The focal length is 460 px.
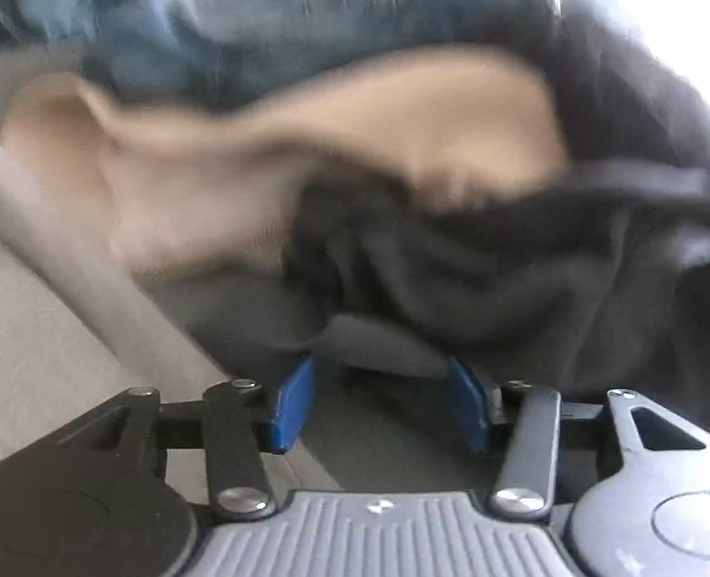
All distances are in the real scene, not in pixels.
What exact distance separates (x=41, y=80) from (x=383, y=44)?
287 mm

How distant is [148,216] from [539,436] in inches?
9.05

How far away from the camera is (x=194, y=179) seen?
245mm

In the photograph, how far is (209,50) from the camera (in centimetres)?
27.3

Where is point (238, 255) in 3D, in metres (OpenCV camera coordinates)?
(-0.063, -0.018, 0.247)

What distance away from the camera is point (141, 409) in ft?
0.278

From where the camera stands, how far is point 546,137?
0.221 m

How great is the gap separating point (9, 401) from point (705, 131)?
0.334 metres

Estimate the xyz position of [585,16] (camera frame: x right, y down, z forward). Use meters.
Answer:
(0.134, -0.158, 0.216)

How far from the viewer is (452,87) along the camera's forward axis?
222mm

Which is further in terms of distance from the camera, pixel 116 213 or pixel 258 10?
pixel 258 10

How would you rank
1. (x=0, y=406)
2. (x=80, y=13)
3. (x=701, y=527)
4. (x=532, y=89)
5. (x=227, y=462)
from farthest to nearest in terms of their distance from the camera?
(x=80, y=13) → (x=532, y=89) → (x=0, y=406) → (x=227, y=462) → (x=701, y=527)

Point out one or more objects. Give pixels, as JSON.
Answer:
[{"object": "beige garment", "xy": [310, 128]}]

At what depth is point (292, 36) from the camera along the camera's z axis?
27.4 cm

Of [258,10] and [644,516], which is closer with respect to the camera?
[644,516]

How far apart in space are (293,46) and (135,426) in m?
0.266

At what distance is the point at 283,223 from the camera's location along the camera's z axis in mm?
252

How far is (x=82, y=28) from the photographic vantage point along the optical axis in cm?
35.6
